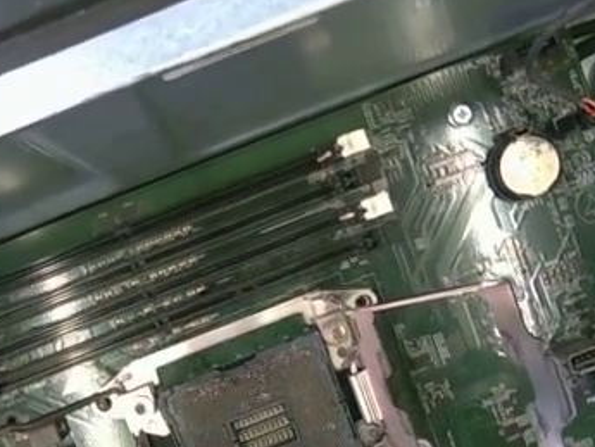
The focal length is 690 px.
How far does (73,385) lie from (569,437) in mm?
174

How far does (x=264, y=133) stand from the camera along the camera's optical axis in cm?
22.9

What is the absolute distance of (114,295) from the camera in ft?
0.738

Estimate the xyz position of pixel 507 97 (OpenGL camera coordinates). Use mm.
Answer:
(70, 42, -241)

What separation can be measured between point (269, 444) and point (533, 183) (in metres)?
0.124

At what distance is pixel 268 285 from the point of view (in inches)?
9.02

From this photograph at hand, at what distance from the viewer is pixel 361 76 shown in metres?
0.204

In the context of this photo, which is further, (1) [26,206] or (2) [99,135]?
(1) [26,206]

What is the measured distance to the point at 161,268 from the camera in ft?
0.744

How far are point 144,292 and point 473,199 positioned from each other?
116mm

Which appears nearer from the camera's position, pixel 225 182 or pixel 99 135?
pixel 99 135

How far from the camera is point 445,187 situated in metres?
0.238

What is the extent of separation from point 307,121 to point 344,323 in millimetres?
68

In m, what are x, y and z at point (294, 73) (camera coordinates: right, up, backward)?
(-0.001, 0.035, -0.168)

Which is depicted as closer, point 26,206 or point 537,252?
point 26,206

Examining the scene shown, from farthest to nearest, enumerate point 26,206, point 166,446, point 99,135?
1. point 166,446
2. point 26,206
3. point 99,135

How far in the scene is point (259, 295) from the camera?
22.9cm

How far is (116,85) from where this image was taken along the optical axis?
0.081m

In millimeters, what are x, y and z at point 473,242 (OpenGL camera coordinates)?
(59, -7, -238)

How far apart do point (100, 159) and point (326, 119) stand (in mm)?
88

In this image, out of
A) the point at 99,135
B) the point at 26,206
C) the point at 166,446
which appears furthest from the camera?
the point at 166,446

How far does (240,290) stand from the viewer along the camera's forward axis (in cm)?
22.9

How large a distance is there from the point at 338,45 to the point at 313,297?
0.097m
